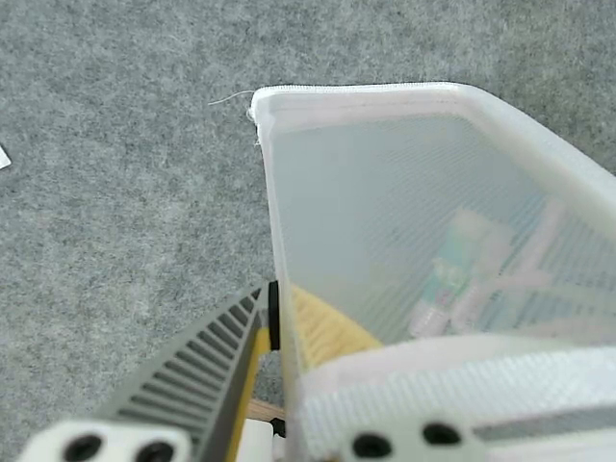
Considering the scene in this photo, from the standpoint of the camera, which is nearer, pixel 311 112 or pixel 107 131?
pixel 311 112

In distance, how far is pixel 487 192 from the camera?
7.31 inches

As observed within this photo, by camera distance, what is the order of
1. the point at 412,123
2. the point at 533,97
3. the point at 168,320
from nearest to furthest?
the point at 412,123
the point at 533,97
the point at 168,320

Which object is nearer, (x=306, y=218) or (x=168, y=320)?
(x=306, y=218)

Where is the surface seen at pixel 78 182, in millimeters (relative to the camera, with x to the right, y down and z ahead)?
(-113, -23, 228)

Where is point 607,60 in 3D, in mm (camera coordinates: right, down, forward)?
(145, -78, 203)

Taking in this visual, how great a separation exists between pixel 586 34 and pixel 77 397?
330 millimetres

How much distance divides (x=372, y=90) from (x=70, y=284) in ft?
0.616

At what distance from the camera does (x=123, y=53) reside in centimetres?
22.4

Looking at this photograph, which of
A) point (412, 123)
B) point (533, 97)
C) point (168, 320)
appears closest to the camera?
point (412, 123)

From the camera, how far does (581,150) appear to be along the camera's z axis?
8.29 inches

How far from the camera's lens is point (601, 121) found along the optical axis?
0.701 feet

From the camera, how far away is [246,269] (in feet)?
0.785

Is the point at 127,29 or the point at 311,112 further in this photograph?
the point at 127,29

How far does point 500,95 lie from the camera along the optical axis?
21.0cm

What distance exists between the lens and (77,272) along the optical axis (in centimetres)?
23.9

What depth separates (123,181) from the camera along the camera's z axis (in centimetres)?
22.8

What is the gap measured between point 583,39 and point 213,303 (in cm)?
22.4

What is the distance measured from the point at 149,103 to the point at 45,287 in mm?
116

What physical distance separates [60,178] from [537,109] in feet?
0.790

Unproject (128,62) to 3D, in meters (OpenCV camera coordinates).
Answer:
(-0.086, -0.084, 0.225)

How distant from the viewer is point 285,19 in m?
0.218

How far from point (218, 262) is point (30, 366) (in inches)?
5.19
